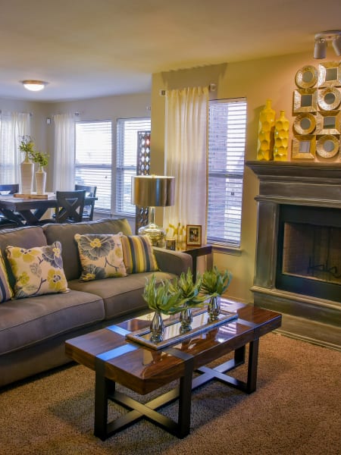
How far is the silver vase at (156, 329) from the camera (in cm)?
270.9
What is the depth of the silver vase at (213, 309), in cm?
312.7
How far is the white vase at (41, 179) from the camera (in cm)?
645.3
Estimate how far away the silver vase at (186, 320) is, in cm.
290.2
